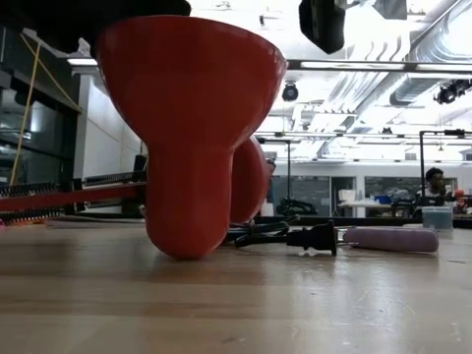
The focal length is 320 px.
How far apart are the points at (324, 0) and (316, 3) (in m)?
0.008
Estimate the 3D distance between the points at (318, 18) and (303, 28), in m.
0.028
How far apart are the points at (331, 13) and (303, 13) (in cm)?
5.6
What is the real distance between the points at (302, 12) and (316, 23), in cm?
2.7
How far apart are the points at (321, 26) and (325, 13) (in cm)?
1.2
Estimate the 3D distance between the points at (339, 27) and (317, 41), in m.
0.029
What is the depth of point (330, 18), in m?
0.270
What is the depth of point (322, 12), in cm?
29.2
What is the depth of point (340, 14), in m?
0.271
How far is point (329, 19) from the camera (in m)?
0.271
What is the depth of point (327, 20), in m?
0.272
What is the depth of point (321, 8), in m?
0.289
